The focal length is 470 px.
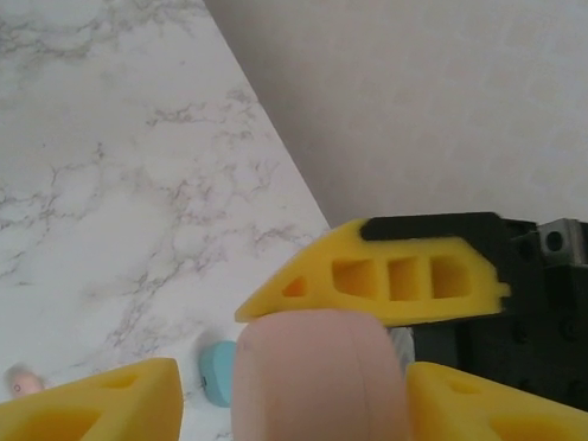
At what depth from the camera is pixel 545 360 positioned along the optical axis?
0.121m

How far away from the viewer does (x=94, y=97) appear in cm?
42.9

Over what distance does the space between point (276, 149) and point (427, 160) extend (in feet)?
0.678

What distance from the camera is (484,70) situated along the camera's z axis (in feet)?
1.861

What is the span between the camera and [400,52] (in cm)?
60.2

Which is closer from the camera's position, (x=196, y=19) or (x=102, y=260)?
(x=102, y=260)

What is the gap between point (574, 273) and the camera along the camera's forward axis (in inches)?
4.66

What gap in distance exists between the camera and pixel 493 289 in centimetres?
11.5

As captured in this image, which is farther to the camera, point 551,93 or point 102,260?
point 551,93

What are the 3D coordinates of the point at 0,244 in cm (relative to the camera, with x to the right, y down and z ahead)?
(-20.8, 1.7, 32.4)

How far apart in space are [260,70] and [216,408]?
48.8 centimetres

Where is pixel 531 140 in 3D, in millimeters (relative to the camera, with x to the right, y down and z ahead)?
(290, -97, 574)

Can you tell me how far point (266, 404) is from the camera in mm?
89

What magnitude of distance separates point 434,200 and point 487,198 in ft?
0.231

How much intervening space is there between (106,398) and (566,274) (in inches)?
4.41

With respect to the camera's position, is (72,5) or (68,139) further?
(72,5)

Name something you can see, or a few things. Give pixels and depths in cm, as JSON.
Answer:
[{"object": "peach-pink charging case", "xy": [319, 414], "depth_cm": 8.5}, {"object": "teal case", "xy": [217, 372], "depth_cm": 40.1}]

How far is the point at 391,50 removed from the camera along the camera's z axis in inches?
23.85
